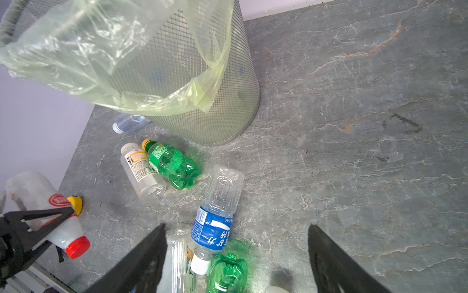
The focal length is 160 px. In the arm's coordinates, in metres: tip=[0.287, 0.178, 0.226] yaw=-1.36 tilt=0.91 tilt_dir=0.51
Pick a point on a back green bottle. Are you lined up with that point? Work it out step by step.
Back green bottle: pixel (173, 165)
Where the gripper would land if lowered vertically: (279, 219)
Gap right in the picture ≈ -0.189 m
Gap up in the picture ≈ 0.094 m
Picture right, in the arm's axes = (cos(yaw), sin(yaw)) = (cos(-1.36), sin(-1.36)) = (0.209, -0.978)
Picture up, in the arm's axes = (-sin(yaw), cos(yaw)) = (0.978, 0.209)
Move = gap right × picture right + gap up × picture up = -0.189 × (0.209, -0.978) + 0.094 × (0.978, 0.209) = (0.052, 0.204) m
New position = tip + move = (0.287, 0.178) + (0.052, 0.204) = (0.339, 0.382) m
Distance to move = √(0.052² + 0.204²) = 0.211 m
Lined up (within 0.02 m)? 0.211 ≥ 0.02, so no
